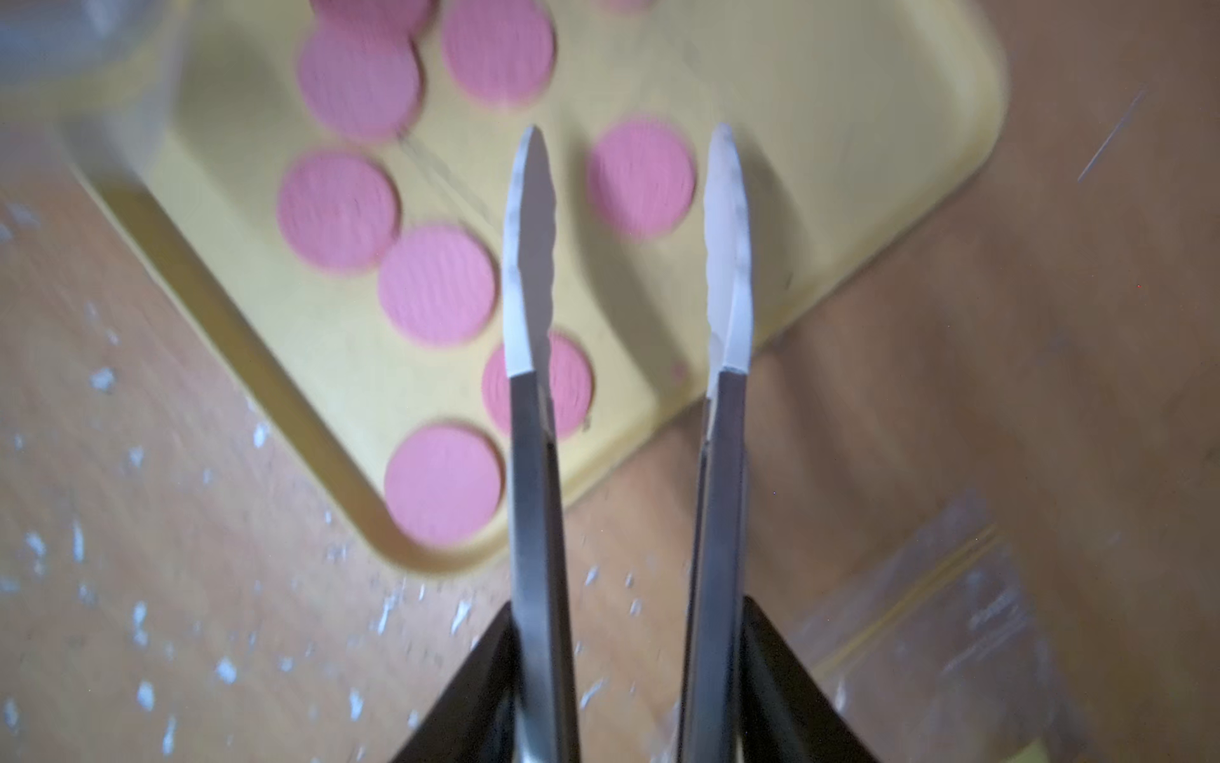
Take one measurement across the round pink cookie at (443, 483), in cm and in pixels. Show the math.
Real span ≈ 4.4 cm
Endpoints: (443, 425), (443, 545)
Span in pixels = 545 − 425 = 120 px
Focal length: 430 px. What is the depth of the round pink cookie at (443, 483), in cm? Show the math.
Distance from the camera = focal length × real span ÷ span in pixels = 430 × 4.4 ÷ 120 = 15.8 cm
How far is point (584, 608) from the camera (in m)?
0.17
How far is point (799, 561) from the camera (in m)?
0.18
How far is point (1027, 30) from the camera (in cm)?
18.7
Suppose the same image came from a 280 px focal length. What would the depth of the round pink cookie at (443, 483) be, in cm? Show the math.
Distance from the camera = focal length × real span ÷ span in pixels = 280 × 4.4 ÷ 120 = 10.3 cm
